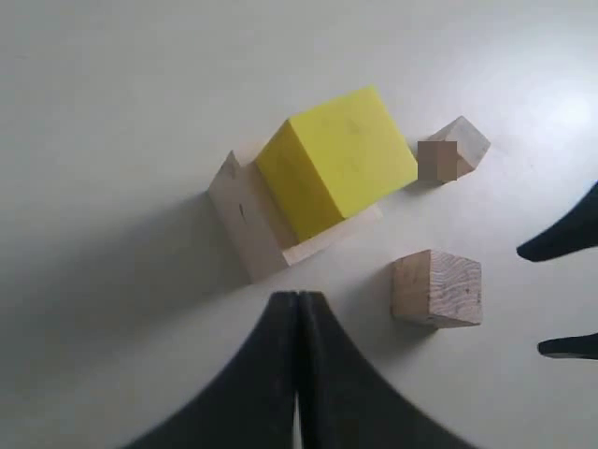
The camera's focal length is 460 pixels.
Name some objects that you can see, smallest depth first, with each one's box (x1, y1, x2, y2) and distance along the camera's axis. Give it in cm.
1. yellow block: [257, 87, 418, 241], 23.6 cm
2. wooden block: [208, 150, 381, 282], 29.3 cm
3. wooden block: [391, 250, 482, 327], 34.5 cm
4. wooden block: [428, 116, 491, 178], 41.8 cm

